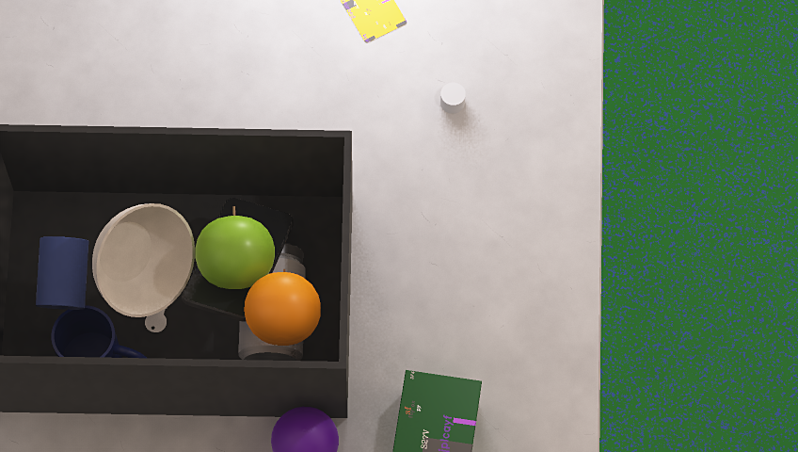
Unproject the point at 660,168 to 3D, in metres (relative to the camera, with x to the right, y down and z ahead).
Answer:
(0.384, -0.085, 3.752)

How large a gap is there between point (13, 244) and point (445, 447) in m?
0.535

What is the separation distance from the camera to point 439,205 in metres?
2.809

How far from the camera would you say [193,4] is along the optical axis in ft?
9.497

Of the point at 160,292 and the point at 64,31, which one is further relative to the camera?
the point at 64,31

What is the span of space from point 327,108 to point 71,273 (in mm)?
384

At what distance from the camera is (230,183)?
9.106ft

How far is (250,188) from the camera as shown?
2.790 m

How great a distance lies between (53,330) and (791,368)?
1.350 m

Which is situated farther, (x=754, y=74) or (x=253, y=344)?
(x=754, y=74)

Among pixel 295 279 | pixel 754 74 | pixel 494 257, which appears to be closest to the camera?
pixel 295 279

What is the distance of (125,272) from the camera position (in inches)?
104.17

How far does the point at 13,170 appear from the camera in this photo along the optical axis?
108.34 inches

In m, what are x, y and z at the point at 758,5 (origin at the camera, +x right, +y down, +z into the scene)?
(0.542, -0.333, 3.850)

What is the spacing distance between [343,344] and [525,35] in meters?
0.500

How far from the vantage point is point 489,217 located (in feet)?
9.201

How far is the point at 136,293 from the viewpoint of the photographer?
8.682ft
